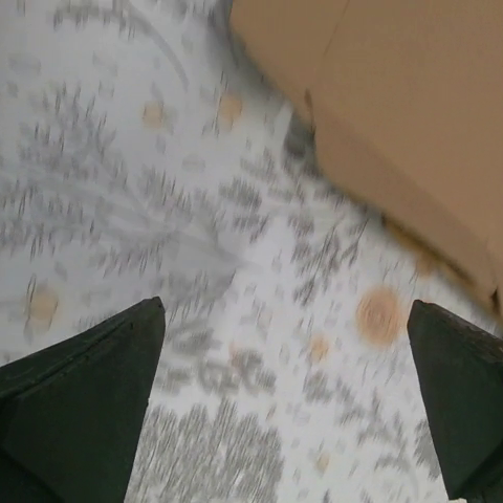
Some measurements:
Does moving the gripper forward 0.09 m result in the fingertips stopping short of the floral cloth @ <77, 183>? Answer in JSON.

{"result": false}

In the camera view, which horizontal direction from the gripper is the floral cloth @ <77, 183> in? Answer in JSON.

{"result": "left"}

